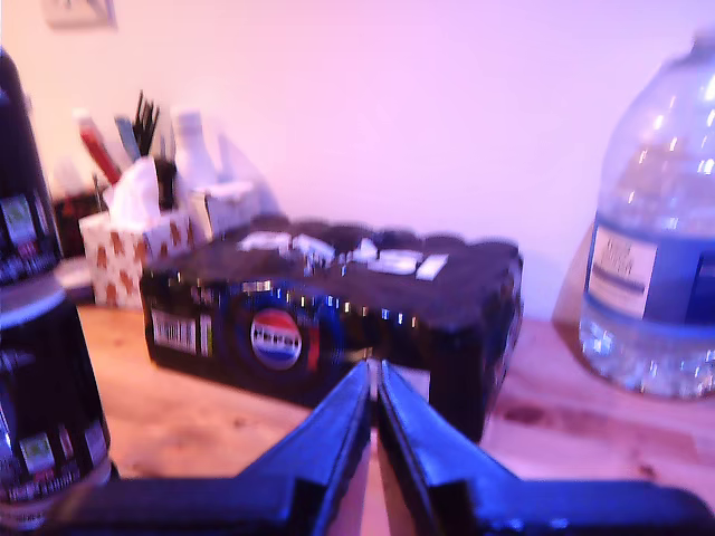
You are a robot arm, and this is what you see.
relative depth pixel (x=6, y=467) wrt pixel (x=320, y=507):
174 millimeters
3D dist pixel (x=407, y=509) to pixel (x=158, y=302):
519 millimeters
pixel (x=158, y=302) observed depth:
552 millimeters
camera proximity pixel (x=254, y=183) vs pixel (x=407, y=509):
Pixel (x=407, y=509)
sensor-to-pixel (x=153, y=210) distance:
728 millimeters
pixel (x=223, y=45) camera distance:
731 millimeters
